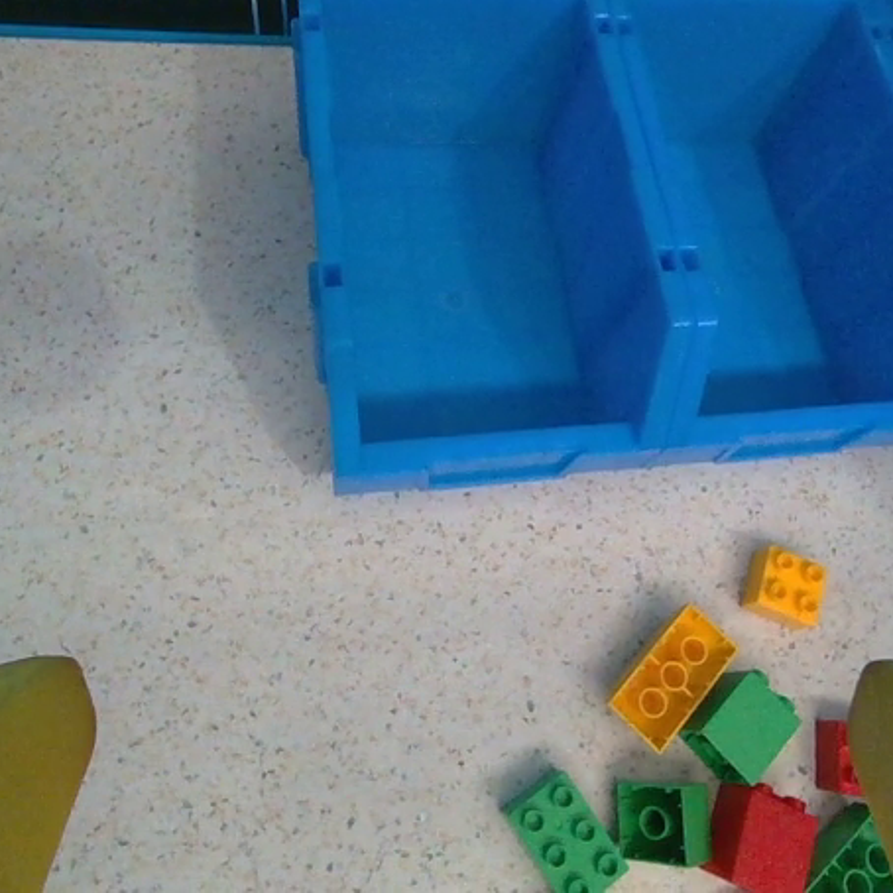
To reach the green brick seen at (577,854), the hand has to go right.
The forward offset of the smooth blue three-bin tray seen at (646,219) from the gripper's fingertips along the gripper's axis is 27.2cm.
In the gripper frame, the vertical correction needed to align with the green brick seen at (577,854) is 23.8cm down.
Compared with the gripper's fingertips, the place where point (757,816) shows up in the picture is lower.
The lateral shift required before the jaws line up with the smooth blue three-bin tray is 7.7cm to the right.
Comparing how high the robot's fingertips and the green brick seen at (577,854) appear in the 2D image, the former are higher.
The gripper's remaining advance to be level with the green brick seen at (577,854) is 13.7cm.
